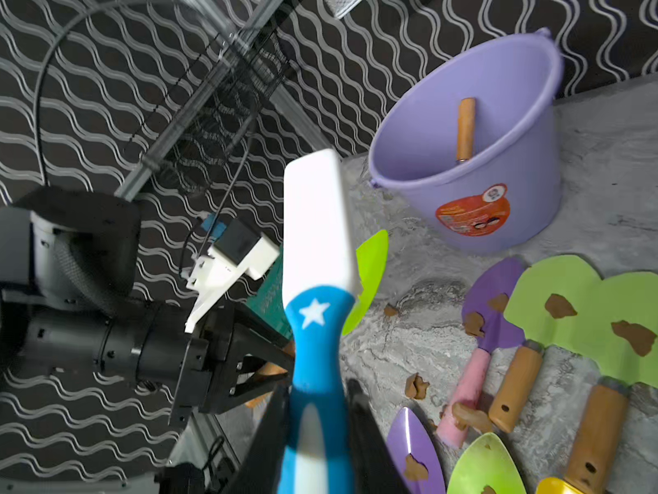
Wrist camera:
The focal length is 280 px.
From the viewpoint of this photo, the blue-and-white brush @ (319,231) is 0.13 m away.
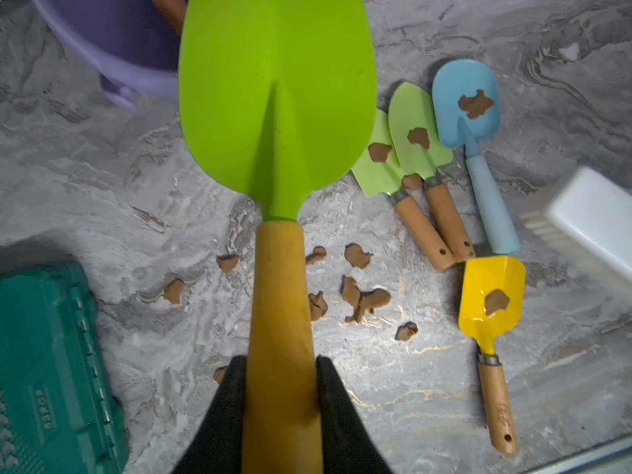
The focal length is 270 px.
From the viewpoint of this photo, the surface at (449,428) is 0.34 m away.
